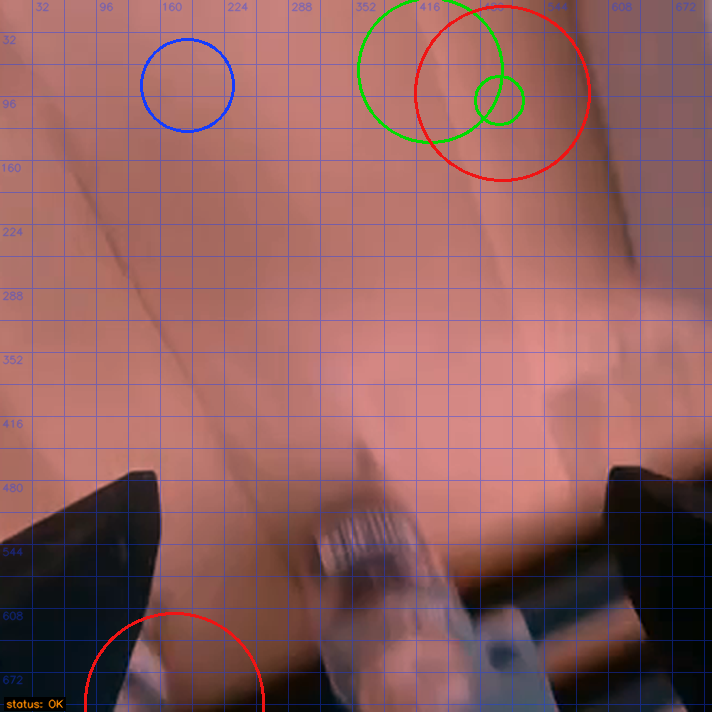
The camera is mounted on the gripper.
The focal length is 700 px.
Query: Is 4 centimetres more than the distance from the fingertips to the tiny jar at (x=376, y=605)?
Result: No
